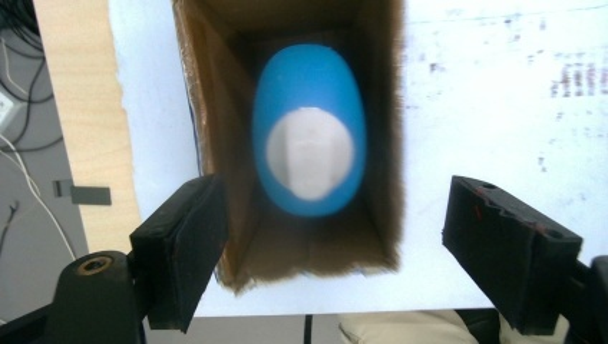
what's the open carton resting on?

It's resting on a white, paper-like sheet that has some dark marks on it.

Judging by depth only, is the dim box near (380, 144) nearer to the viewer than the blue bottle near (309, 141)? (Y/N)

N

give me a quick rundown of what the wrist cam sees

An open cardboard box holds a smooth blue object with a pale rounded patch, and it sits on a white sheet over a work surface. Two black gripper jaws come in from the lower left and right. Some cables are visible at the left edge, and what looks like part of a person in light trousers is at the bottom.

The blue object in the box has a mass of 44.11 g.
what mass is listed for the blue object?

Its listed mass is 44.11 g.

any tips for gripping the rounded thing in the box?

Close the jaws gently on its two long sides, keeping clear of the cardboard walls.

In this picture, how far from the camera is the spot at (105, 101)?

~0.326 metres

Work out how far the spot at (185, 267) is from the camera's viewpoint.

~0.072 metres

